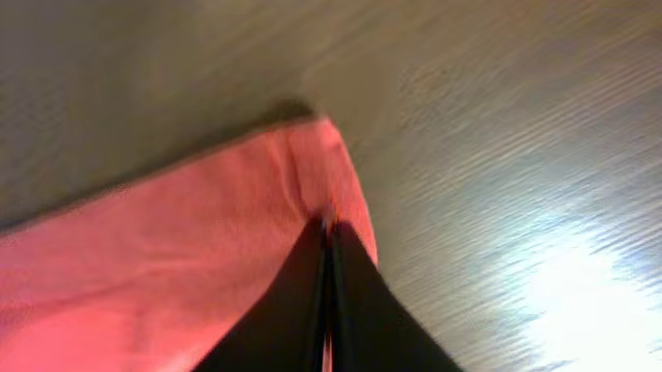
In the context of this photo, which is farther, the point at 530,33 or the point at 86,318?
the point at 86,318

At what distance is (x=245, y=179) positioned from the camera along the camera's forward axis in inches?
4.22

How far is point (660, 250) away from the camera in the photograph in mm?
101

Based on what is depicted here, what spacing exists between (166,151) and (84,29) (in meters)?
0.047

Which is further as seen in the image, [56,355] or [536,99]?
[56,355]

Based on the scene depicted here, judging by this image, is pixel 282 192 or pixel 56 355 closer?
pixel 282 192

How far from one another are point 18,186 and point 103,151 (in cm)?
3.7

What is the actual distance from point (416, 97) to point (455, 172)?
1.01 inches

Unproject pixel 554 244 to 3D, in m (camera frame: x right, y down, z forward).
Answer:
(0.070, 0.018, 0.103)

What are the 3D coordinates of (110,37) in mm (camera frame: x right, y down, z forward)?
(-70, -47, 106)

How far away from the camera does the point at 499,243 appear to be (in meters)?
0.104

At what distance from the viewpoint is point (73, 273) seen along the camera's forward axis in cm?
12.0

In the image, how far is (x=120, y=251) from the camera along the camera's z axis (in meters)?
0.118

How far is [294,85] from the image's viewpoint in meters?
0.104

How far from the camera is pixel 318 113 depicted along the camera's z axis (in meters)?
0.104

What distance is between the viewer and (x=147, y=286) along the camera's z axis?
0.121 m

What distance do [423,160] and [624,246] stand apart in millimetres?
66

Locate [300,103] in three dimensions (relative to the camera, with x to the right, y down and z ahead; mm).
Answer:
(-9, -25, 104)

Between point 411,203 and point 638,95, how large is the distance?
7.2 centimetres

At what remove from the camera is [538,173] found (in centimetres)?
10.1

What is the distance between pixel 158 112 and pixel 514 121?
4.34 inches
